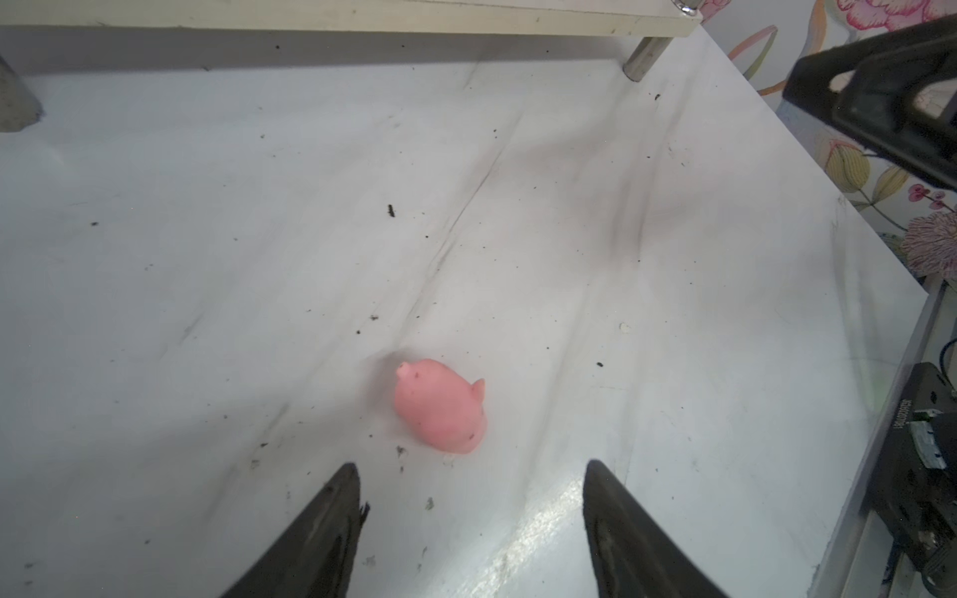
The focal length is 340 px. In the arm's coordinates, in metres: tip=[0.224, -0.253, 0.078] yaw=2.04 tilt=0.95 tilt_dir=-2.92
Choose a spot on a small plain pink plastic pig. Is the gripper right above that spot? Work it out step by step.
Small plain pink plastic pig: pixel (440, 406)
Spot straight below the gripper: (420, 475)
Gap right in the picture: about 0.002 m
Gap up in the picture: about 0.025 m
Picture right, in the arm's axes = (cos(yaw), sin(yaw)) = (cos(2.04), sin(2.04)) = (-0.452, 0.892)
Picture up, in the arm's axes = (-sin(yaw), cos(yaw)) = (-0.892, -0.452)
Move = gap right * picture right + gap up * picture up = 0.002 * (-0.452, 0.892) + 0.025 * (-0.892, -0.452) = (-0.023, -0.010) m
Goal = tip + move = (0.224, -0.253) + (-0.023, -0.010) = (0.201, -0.263) m
Length of the move = sqrt((-0.023)^2 + (-0.010)^2) = 0.025 m
Lined up (within 0.02 m)? 0.025 >= 0.02, so no
